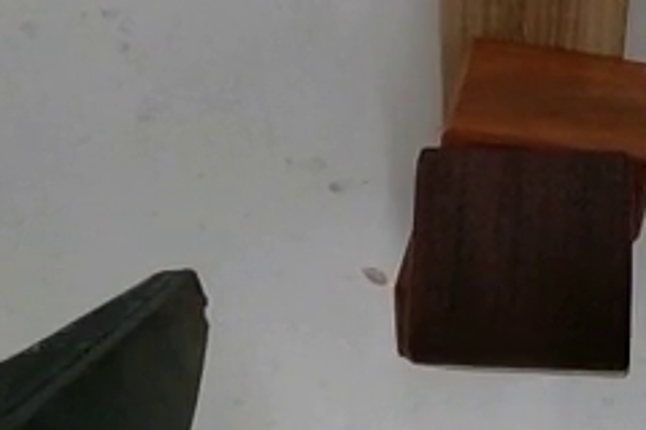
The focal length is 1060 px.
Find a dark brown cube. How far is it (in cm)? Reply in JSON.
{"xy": [514, 279], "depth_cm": 14.6}
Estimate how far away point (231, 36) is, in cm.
20.9
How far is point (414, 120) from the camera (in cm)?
21.4
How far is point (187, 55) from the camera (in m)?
0.213
